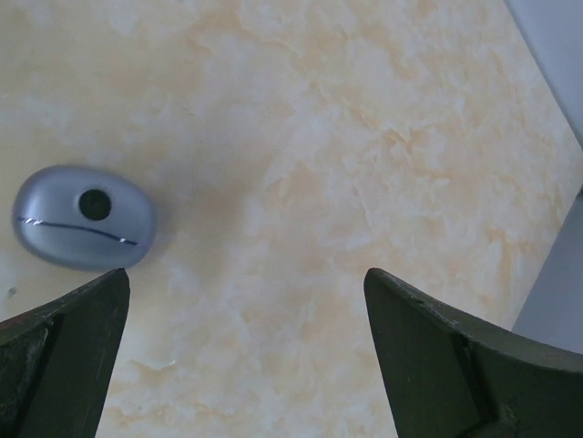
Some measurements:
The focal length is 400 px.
the depth at the spot at pixel [117, 39]? Use centimetres. A rough figure will do. Digits only. Answer: 20
Given 21 centimeters, is the grey charging case at [84, 228] nearer the camera than that? Answer: Yes
Which is nearer to us in this shot, the spot at pixel [530, 223] or the spot at pixel [308, 109]? Answer: spot at pixel [308, 109]
Which lies at the greater depth: the spot at pixel [81, 271] or the spot at pixel [475, 134]? Answer: spot at pixel [475, 134]
What's the distance between the grey charging case at [84, 228] and the spot at pixel [475, 134]? Use centimetres. A rough figure will do. Digits only. Answer: 32
Estimate how far from the lens the spot at pixel [278, 262] is. Use centimetres. A rough figure will do. Digits only. Answer: 26
